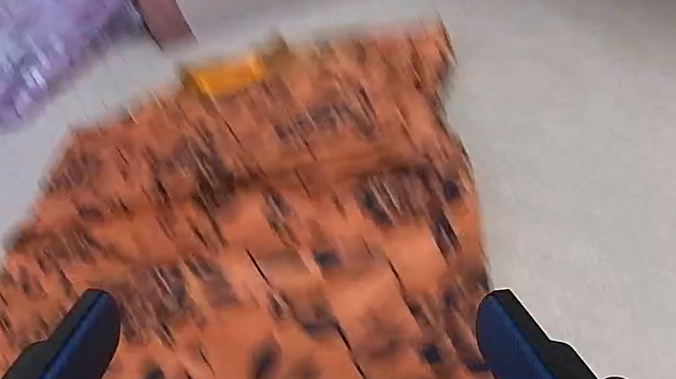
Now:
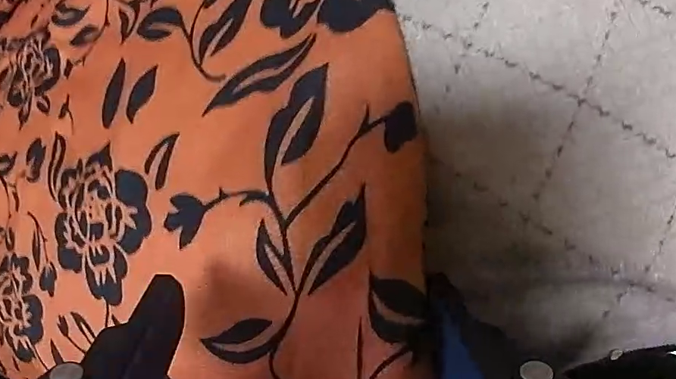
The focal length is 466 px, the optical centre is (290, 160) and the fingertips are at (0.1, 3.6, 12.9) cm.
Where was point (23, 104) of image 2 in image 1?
[133, 321]
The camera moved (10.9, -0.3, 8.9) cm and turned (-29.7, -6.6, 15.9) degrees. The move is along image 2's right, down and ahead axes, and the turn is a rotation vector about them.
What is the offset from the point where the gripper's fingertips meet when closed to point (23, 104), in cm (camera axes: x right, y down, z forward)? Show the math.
Same point in image 1: (133, 321)
Lens distortion: too large to triangulate
Estimated depth ≈ 26.0 cm
Right of the camera ≈ -17.0 cm
Down from the camera ≈ -3.6 cm
Offset = (right, down, depth) - fingertips = (-17.0, -3.6, 26.0) - (0.1, 3.6, 12.9) = (-17.1, -7.2, 13.1) cm
Between the fingers? no
